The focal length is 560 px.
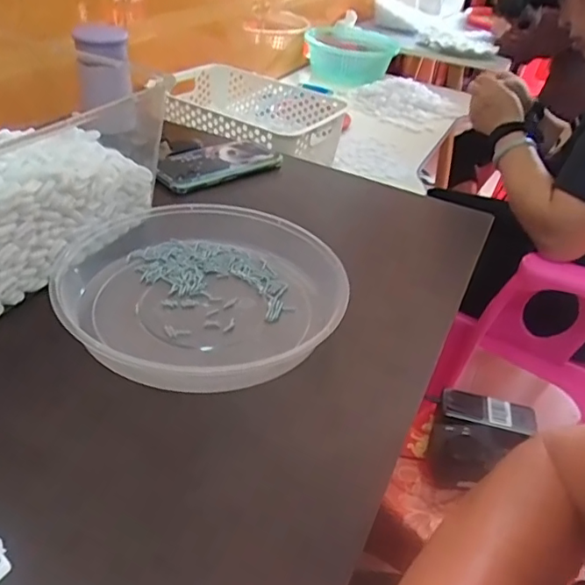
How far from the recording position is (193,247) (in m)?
0.56

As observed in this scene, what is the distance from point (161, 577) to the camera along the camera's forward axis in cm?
30.4

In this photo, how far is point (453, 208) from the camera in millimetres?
704

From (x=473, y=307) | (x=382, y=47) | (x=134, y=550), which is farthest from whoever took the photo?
(x=382, y=47)

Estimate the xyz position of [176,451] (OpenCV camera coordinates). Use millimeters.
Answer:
(-75, 103, 366)

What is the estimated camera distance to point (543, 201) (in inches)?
33.74

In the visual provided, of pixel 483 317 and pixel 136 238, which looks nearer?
pixel 136 238

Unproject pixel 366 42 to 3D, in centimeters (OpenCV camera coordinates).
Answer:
(21.8, -73.9, 166.1)

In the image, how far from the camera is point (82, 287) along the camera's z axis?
0.44 meters

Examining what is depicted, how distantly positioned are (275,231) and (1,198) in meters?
0.25

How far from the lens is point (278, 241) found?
1.834ft

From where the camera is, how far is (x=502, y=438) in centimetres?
75.1

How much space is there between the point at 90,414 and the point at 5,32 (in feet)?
1.72

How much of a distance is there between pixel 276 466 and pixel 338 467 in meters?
0.04

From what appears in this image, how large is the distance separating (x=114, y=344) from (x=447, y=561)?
0.916 ft

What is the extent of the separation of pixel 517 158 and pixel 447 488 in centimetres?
53.0

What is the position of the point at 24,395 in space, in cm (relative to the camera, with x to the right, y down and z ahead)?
(-18.9, 7.2, 39.6)

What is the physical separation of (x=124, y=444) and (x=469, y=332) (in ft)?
2.64

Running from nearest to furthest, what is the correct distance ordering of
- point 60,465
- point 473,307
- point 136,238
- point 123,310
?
point 60,465
point 123,310
point 136,238
point 473,307

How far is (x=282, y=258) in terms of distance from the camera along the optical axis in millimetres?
557

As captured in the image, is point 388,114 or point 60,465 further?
point 388,114

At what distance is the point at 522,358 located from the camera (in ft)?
3.38

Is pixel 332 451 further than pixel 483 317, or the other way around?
pixel 483 317
